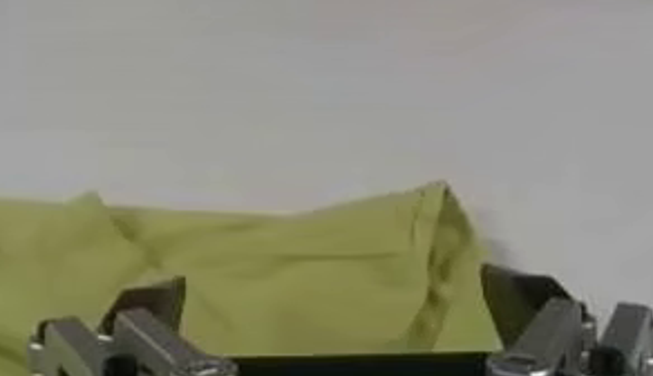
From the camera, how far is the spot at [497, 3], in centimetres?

Approx. 54.8 cm

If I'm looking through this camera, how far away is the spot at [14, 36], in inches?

Approx. 18.2 in

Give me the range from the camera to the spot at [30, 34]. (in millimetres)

Approx. 466 mm

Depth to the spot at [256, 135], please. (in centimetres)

Approx. 38.8 cm

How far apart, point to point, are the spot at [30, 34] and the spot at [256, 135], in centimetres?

Approx. 18.5 cm

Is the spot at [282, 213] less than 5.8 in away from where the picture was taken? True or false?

False

